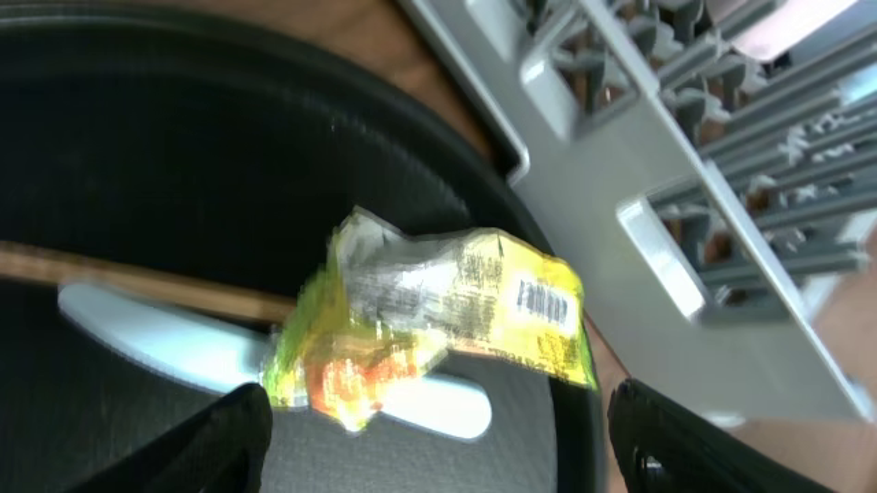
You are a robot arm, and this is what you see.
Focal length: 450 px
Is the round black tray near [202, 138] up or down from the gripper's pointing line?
Up
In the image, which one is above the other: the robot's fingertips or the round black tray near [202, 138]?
The round black tray near [202, 138]
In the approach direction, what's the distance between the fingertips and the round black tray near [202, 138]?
~11.8 cm
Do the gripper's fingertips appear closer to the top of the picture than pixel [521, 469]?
Yes
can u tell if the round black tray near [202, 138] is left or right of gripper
Left
